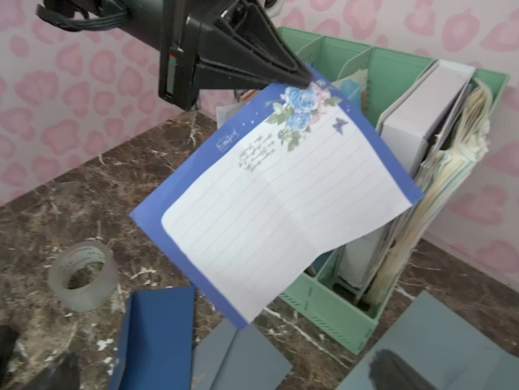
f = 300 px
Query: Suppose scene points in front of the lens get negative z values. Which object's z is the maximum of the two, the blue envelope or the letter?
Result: the letter
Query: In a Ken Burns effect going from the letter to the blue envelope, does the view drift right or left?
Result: left
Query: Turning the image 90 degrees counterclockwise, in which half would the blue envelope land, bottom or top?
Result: bottom
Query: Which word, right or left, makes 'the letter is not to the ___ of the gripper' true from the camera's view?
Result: left
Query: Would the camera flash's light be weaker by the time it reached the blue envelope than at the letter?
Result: yes
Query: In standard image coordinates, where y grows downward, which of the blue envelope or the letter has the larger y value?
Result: the blue envelope
